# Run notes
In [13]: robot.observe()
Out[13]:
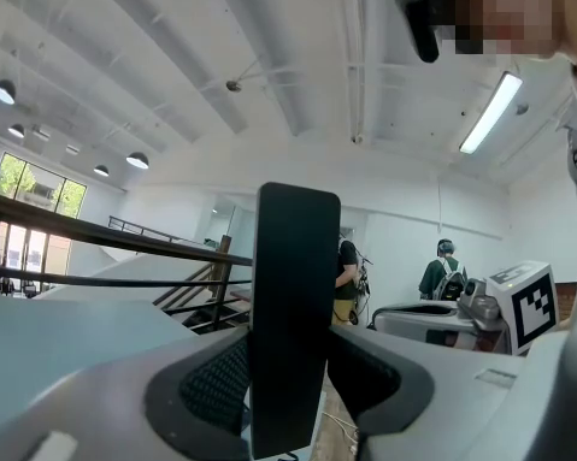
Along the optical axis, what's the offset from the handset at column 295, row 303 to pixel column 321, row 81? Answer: 2.13 m
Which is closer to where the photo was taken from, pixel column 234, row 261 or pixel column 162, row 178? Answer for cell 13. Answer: pixel column 234, row 261
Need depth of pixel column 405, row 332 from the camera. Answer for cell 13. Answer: 0.15 m
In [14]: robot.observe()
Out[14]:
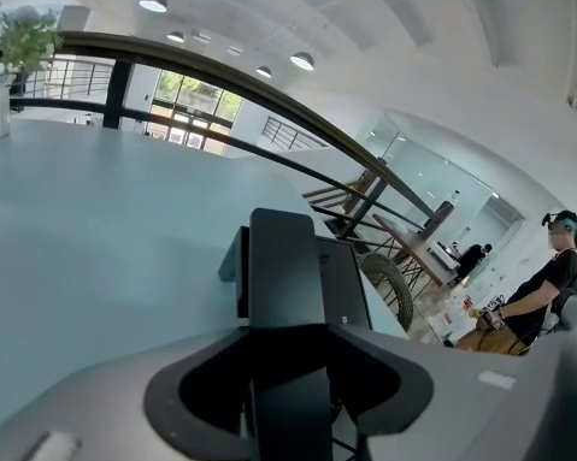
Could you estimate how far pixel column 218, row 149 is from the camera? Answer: 6.87 m
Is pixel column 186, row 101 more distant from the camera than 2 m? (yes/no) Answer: yes
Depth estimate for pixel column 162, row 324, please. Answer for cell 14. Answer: 0.14 m
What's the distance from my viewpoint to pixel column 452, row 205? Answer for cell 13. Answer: 2.32 m
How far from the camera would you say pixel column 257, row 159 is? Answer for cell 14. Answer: 2.15 m
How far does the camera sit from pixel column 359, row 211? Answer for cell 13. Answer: 2.93 m
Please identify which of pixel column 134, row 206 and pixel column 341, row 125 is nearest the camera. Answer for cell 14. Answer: pixel column 134, row 206
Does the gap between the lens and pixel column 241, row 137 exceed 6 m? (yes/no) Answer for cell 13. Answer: no
